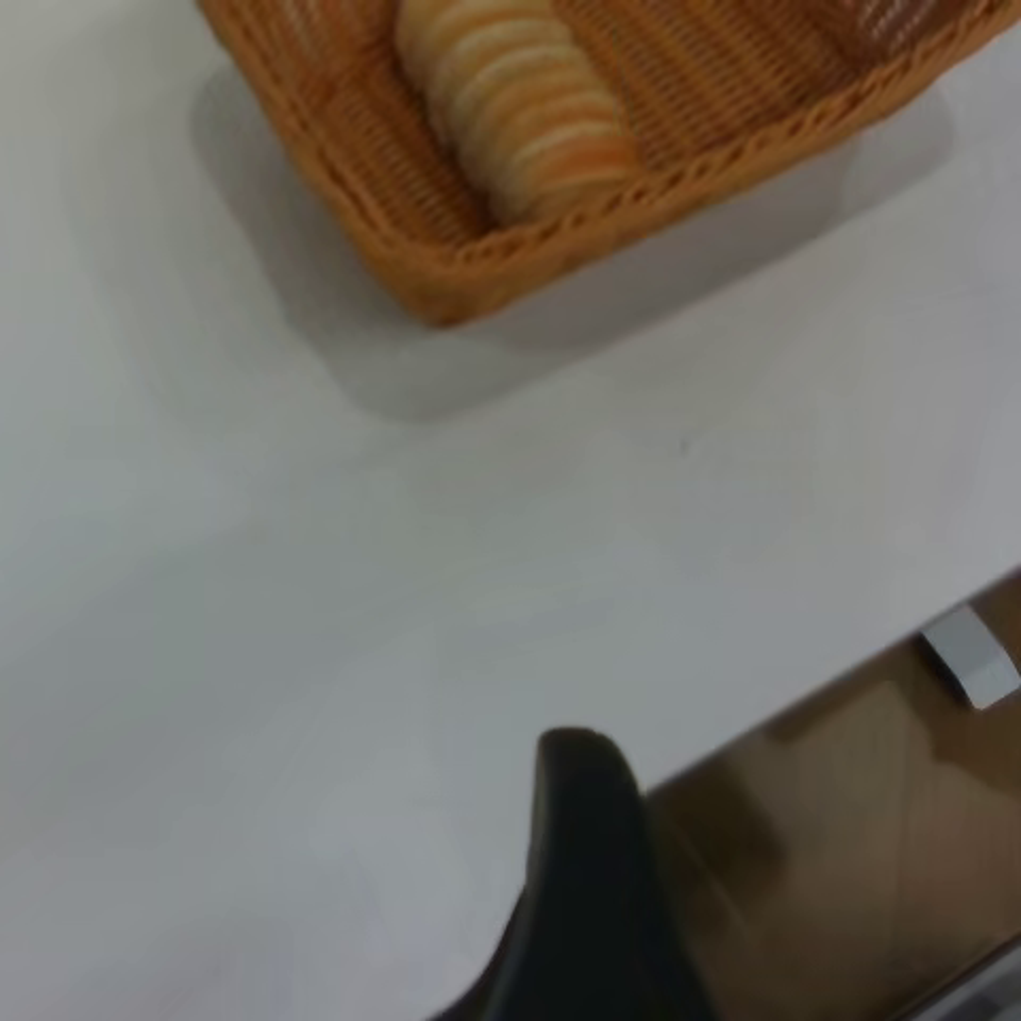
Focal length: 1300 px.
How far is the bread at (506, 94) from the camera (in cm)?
50.9
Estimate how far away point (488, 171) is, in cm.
51.1
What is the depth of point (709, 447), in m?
0.50
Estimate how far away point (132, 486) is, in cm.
49.1
